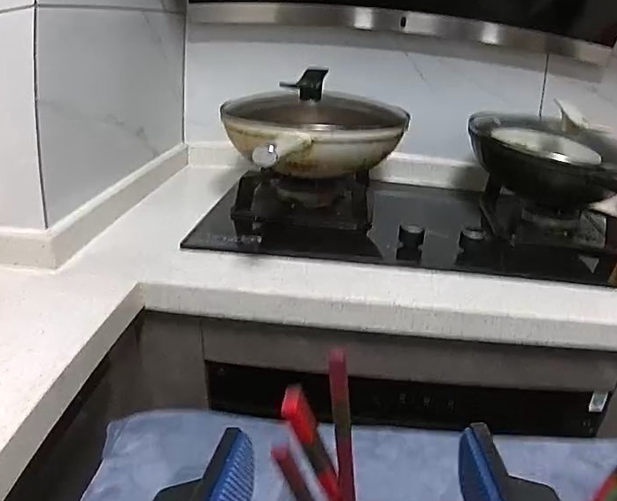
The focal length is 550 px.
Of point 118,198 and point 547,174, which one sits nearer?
point 547,174

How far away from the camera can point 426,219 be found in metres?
0.944

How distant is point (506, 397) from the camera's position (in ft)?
2.340

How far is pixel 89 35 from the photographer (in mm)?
733

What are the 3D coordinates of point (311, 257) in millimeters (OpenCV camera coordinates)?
(4, 9, 776)

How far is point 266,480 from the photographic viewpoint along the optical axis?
0.457 metres

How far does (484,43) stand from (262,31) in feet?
1.573

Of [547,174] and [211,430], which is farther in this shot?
[547,174]

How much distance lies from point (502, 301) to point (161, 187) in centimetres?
69.8

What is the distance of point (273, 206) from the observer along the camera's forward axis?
3.015 ft

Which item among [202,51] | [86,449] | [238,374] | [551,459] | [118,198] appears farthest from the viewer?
[202,51]

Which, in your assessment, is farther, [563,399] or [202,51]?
[202,51]

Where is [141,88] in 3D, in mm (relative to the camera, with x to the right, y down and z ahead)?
(-314, -305, 954)

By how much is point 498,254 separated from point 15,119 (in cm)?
73.1

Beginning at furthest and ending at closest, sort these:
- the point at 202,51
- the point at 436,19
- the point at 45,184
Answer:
the point at 202,51 → the point at 436,19 → the point at 45,184

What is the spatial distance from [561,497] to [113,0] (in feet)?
3.008

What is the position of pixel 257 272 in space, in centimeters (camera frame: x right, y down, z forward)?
(-6.9, 2.8, 72.7)

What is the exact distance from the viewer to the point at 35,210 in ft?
2.248

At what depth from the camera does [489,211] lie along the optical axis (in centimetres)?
97.8

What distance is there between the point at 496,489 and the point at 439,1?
3.453 feet

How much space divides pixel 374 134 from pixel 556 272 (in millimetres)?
351

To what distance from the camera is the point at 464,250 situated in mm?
814

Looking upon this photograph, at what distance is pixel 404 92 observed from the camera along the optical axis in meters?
1.136
